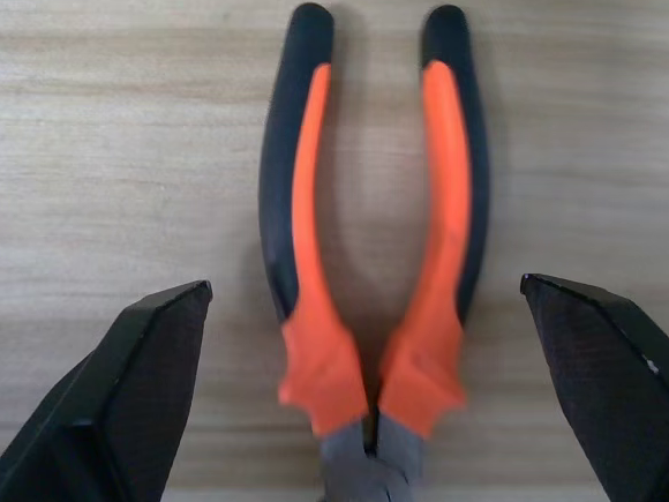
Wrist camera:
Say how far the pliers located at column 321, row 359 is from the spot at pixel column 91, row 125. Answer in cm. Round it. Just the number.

9

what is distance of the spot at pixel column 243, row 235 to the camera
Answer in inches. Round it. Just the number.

5

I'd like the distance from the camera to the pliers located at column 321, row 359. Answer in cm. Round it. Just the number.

10

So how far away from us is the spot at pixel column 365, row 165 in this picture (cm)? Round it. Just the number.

12

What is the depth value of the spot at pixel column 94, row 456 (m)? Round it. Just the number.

0.06

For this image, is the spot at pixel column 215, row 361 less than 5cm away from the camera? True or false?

false

